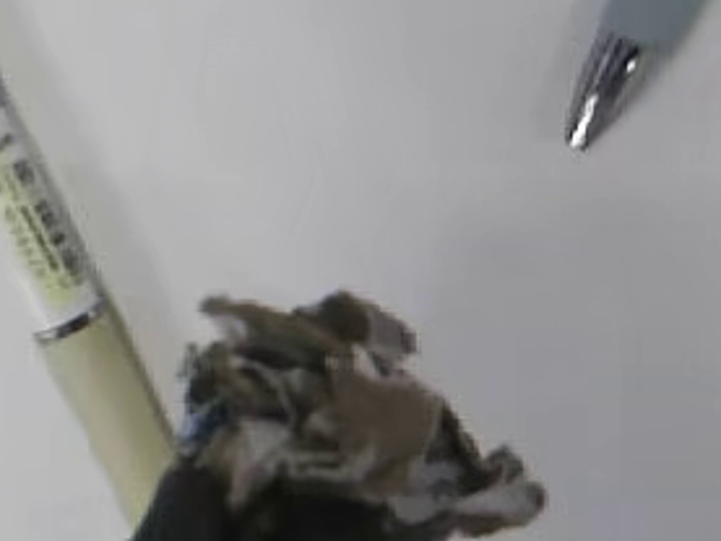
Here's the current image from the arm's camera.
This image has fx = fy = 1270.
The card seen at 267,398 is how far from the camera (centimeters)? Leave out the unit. Can't see any card
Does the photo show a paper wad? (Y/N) Y
